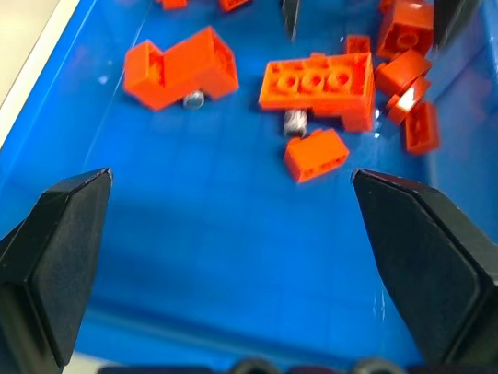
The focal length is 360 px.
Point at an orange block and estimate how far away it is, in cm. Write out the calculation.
Position in the image: (317, 155)
Endpoints: (286, 165), (343, 142)
Span in the image = sqrt((343 - 286)**2 + (165 - 142)**2) = 61 px
True span ~ 3.3 cm
Distance from the camera = focal length * true span / span in the image = 360 * 3.3 / 61 = 19.5 cm
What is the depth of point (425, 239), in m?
0.071
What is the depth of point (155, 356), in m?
0.137
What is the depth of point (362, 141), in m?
0.215
